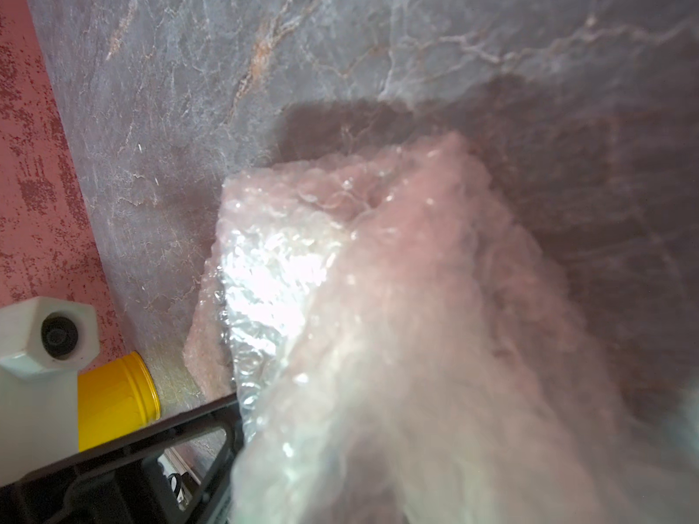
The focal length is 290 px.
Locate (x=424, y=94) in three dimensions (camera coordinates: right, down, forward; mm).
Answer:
(22, -45, 84)

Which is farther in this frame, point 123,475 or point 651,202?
point 123,475

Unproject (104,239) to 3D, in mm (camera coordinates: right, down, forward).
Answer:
(-302, -26, 359)

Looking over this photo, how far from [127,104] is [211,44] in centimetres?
12.8

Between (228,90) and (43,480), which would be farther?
(228,90)

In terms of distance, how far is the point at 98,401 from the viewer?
33.6cm

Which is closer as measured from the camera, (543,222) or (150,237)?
(543,222)

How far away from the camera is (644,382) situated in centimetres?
7.0

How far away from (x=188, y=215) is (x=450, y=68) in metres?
0.18

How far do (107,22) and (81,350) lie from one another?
0.690 ft

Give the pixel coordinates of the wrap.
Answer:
(388, 318)

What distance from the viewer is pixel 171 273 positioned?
0.802 feet

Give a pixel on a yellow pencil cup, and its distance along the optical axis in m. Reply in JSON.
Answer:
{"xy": [116, 399], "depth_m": 0.347}

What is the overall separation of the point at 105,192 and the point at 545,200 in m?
0.39

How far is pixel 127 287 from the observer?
1.146 feet

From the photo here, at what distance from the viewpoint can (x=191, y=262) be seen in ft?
0.70

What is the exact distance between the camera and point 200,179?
17.7 cm

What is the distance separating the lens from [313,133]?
113 mm

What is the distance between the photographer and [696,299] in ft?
0.20
